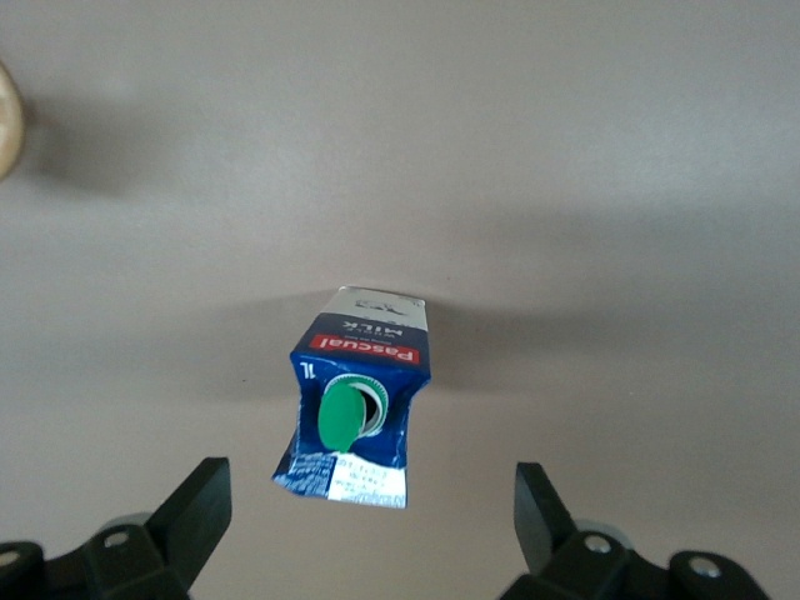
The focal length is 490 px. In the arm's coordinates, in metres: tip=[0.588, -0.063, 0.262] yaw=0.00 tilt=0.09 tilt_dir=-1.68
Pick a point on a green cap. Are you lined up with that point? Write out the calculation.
Green cap: pixel (343, 411)
Spot straight below the gripper: (384, 405)
Error right in the picture ~ -0.018 m
Error up in the picture ~ 0.002 m
Picture right, in the arm's axes = (cos(yaw), sin(yaw)) = (cos(0.00), sin(0.00)) = (1.000, 0.000)
Picture up, in the arm's axes = (-sin(yaw), cos(yaw)) = (0.000, 1.000)
Move = error right * picture right + error up * picture up = -0.018 * (1.000, 0.000) + 0.002 * (0.000, 1.000) = (-0.018, 0.002) m
Target = tip + move = (0.588, -0.063) + (-0.018, 0.002) = (0.570, -0.061) m
Length of the move = sqrt((-0.018)**2 + 0.002**2) = 0.018 m
Lined up (within 0.02 m)? 0.018 < 0.02, so yes
